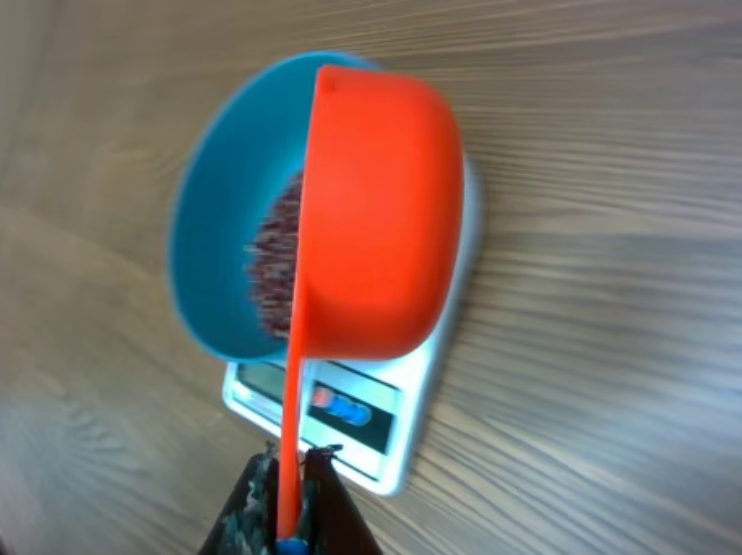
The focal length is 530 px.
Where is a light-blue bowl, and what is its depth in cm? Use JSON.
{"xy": [249, 156], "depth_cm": 34.0}
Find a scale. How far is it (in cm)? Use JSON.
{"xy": [364, 404], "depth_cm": 30.8}
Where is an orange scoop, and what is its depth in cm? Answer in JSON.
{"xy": [382, 192], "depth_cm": 10.0}
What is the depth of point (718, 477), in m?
0.214
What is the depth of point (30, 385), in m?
0.645
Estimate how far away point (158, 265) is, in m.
0.519
